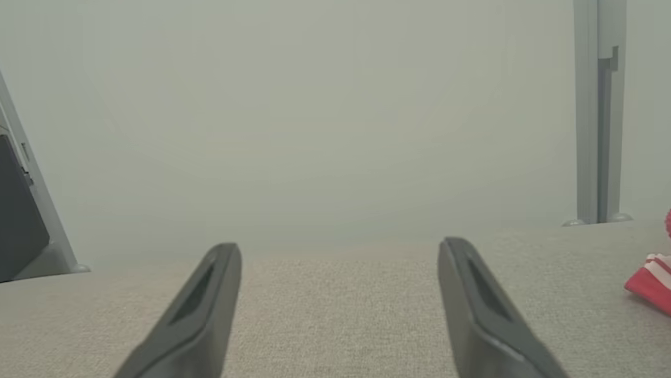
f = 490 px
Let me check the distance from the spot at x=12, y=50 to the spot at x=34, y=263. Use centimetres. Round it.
118 centimetres
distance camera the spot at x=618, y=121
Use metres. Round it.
0.74 metres
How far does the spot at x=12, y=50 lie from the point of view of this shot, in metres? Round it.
0.88 metres
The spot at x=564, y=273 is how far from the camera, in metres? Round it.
0.42 metres
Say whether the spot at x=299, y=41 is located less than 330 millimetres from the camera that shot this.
No
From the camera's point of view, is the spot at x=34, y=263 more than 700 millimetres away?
Yes
